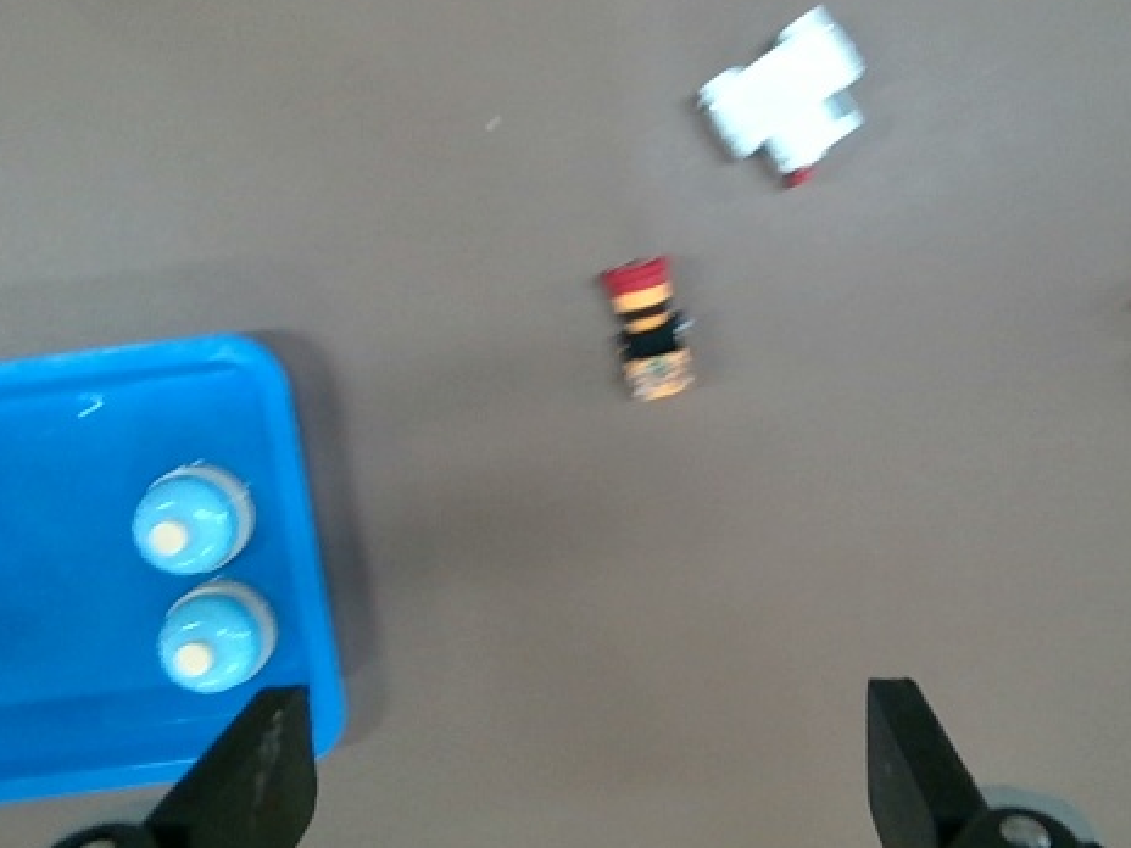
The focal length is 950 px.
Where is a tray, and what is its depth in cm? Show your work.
Location: (20, 464)
Edges: (55, 357), (108, 787)
Size in the image = sqrt((108 - 55)^2 + (787 - 357)^2) = 433 px
Physical size: about 26.3 cm
Distance = focal length * physical size / size in the image = 950 * 26.3 / 433 = 57.7 cm
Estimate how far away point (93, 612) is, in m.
0.578
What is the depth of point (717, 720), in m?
0.591
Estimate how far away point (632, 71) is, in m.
0.540
